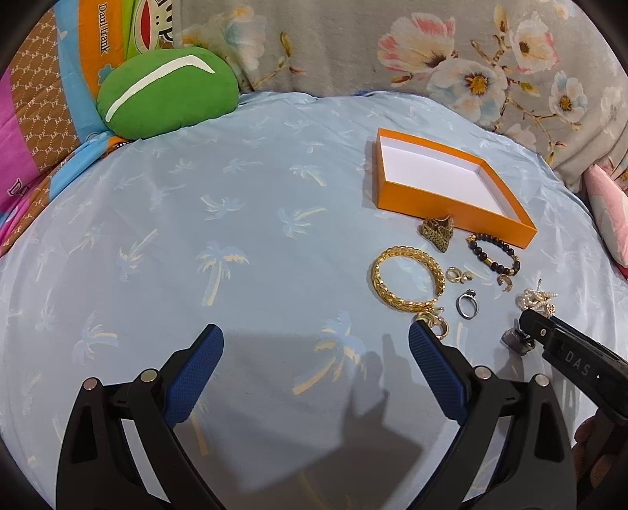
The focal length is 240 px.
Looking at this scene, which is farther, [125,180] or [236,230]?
[125,180]

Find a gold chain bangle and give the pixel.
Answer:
(406,280)

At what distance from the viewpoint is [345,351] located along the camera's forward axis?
132mm

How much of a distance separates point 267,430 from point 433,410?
0.093 m

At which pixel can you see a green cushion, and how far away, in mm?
(165,91), 354 mm

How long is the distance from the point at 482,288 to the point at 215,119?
528 mm

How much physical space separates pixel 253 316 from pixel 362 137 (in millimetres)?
359

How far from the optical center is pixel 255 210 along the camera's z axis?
216 millimetres

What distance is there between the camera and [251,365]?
0.121m

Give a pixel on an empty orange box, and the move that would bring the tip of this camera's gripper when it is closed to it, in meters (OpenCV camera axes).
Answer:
[416, 191], offset (0.099, -0.095, 0.081)

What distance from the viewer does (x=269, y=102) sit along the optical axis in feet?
1.417

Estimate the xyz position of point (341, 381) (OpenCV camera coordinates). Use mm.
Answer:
(15, 70, 120)

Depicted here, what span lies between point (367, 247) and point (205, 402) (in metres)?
0.161

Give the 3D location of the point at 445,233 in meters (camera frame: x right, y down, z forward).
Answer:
(0.125, -0.020, 0.205)

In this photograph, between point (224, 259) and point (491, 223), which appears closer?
point (224, 259)

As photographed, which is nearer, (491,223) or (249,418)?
(249,418)

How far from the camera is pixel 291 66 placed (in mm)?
460

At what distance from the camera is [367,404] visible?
0.110 meters

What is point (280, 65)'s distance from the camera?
460 millimetres

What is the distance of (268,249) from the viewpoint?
0.599 ft
